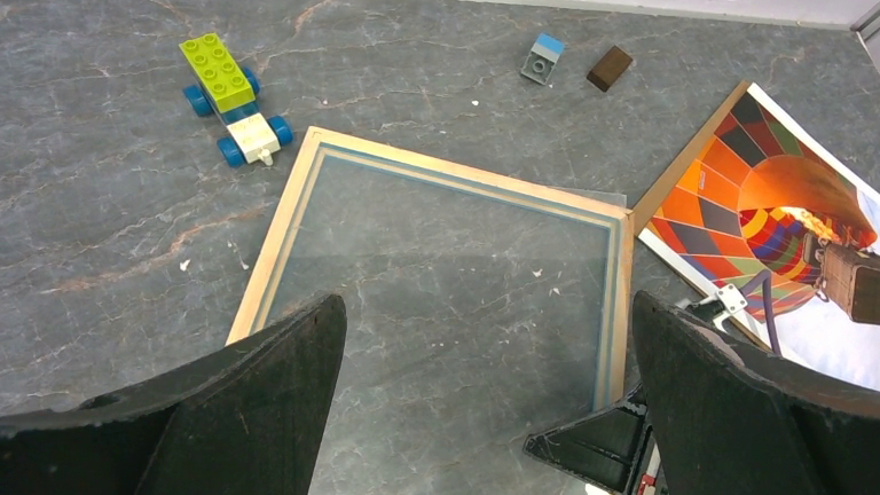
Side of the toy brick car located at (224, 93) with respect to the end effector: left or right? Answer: left
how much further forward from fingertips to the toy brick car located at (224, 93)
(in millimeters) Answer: about 280 millimeters
